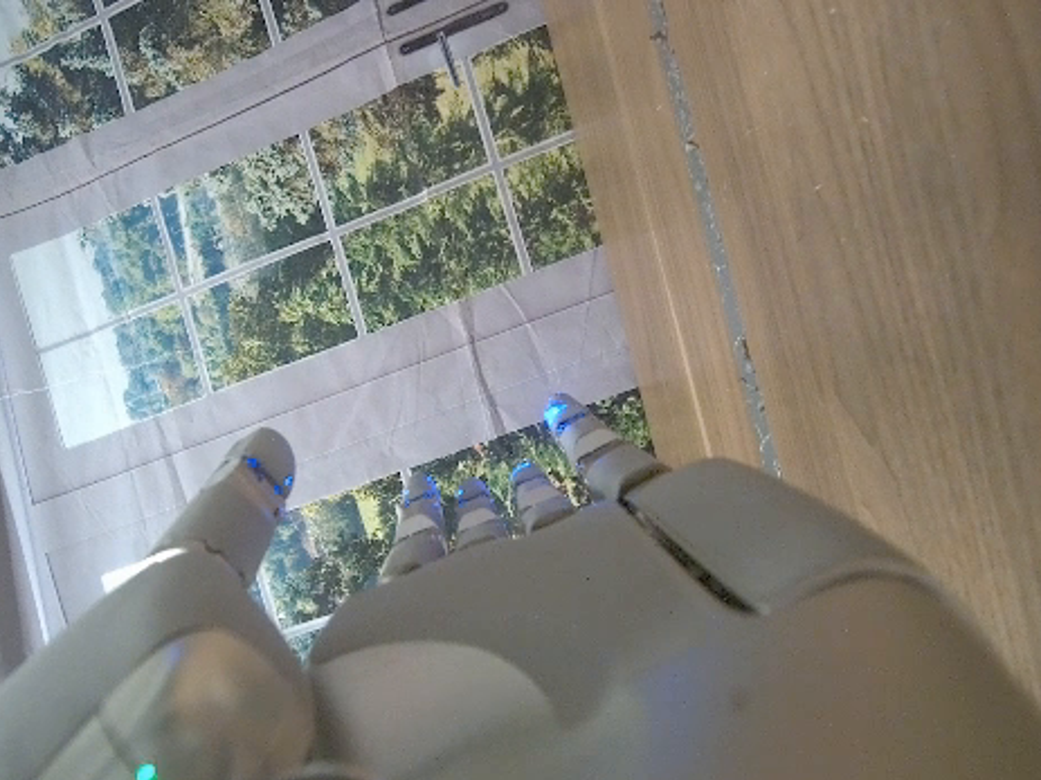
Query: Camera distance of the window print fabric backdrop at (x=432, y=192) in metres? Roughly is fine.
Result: Roughly 0.56 meters
